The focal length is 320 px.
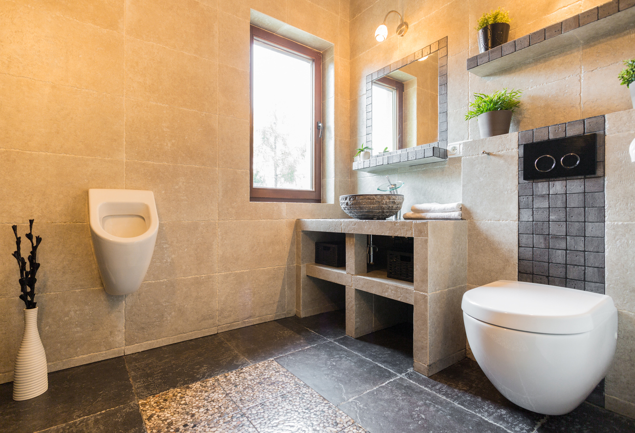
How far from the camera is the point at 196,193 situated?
201 cm

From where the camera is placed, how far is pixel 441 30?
2111mm

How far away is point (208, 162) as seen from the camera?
2064 millimetres

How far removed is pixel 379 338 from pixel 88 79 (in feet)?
7.25

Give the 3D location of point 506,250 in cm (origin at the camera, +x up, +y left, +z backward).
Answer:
(-17, -94, -160)

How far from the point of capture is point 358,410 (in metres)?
1.28

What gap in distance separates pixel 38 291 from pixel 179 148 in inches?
40.1

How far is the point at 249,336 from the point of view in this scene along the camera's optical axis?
6.75 ft

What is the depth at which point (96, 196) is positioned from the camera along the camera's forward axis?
64.9 inches

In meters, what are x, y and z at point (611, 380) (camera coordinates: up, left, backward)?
(-0.65, -1.17, -1.28)

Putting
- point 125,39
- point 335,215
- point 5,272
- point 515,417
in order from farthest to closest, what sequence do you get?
point 335,215 → point 125,39 → point 5,272 → point 515,417

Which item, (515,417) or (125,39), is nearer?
(515,417)

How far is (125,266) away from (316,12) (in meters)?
2.36

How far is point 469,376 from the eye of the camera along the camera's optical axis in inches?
60.8

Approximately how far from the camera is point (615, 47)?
1.41m

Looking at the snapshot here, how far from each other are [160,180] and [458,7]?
6.94 ft

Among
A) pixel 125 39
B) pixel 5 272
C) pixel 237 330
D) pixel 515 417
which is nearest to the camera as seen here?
pixel 515 417

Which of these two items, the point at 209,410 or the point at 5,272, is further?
the point at 5,272

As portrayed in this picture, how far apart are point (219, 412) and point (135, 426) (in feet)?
0.97

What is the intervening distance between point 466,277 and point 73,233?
2.09 metres

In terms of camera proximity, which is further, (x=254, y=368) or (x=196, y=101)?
(x=196, y=101)

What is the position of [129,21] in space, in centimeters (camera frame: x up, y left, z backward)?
(109, 105, -180)

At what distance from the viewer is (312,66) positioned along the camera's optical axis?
2809mm
